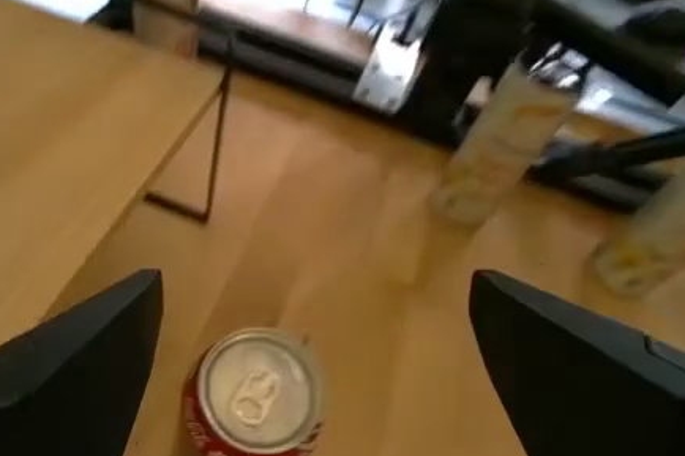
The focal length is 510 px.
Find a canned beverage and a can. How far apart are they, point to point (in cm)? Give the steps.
Canned beverage: at (253, 385), depth ≈ 21.6 cm
Can: at (534, 100), depth ≈ 37.1 cm
Offset in the image plane ≈ 25.2 cm
Depth offset = 37.1 - 21.6 = 15.5 cm
Straight-line distance = √(offset in the image plane² + depth offset²) = √(25.2² + 15.5²) = 29.6 cm
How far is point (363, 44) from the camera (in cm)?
62.7
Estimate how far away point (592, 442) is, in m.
0.071
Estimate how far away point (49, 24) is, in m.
0.320
